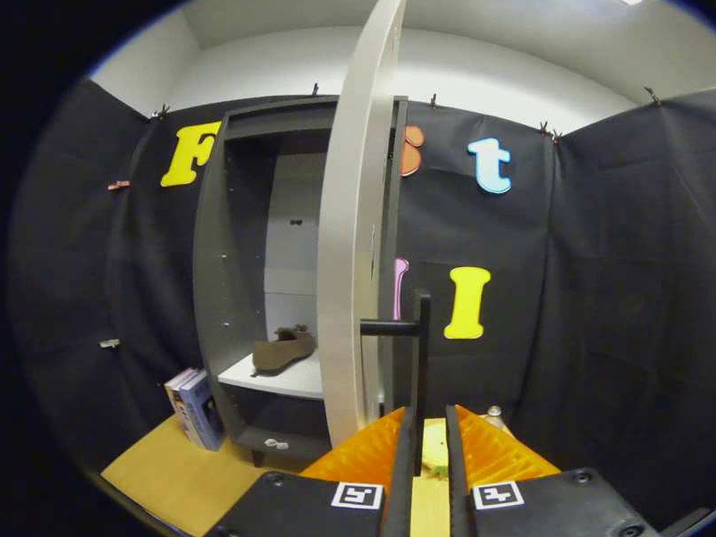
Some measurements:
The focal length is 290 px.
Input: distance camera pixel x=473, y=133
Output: 35.1 inches
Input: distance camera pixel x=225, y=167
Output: 19.7 inches
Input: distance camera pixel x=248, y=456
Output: 22.3 inches
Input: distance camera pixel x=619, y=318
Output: 20.6 inches
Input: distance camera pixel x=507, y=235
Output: 34.6 inches
